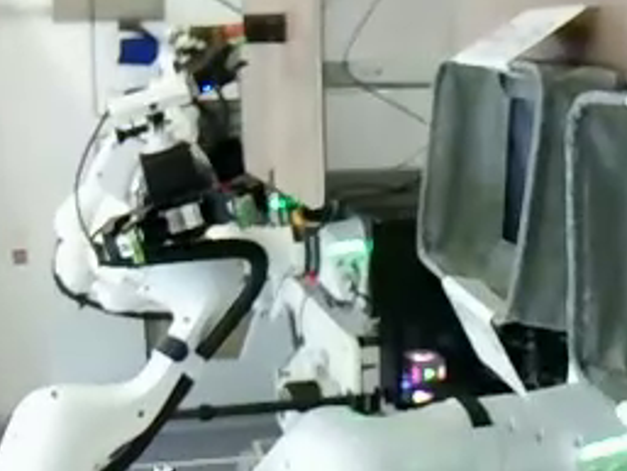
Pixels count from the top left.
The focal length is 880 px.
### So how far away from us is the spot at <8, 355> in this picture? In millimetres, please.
It's roughly 5636 mm from the lens.

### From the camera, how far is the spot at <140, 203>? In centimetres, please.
Maybe 83.8 cm.

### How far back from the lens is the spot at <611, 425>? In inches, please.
Roughly 35.7 in from the viewpoint.

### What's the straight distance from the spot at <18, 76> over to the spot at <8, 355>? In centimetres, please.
~180.8 cm

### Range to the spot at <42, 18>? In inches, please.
Close to 218.0 in.

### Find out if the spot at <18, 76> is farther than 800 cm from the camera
nope

